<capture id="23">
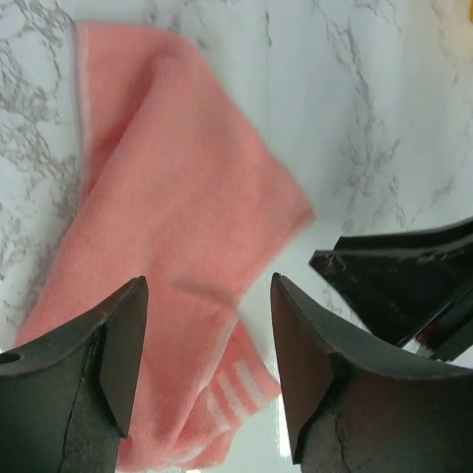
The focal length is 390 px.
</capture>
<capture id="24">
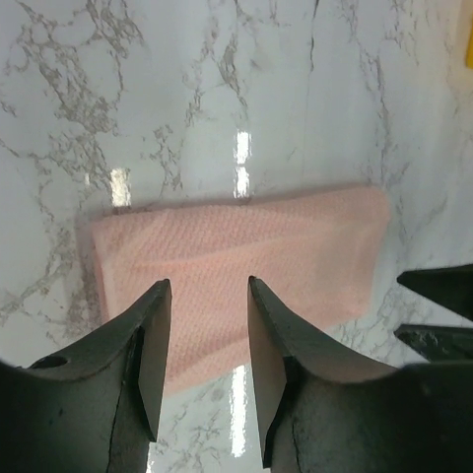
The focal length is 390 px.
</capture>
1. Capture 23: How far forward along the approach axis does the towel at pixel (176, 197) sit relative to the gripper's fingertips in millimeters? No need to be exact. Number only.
118
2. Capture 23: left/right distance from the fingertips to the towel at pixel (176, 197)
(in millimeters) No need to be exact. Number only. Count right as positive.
-23
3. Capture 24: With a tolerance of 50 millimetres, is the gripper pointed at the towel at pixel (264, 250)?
Nope
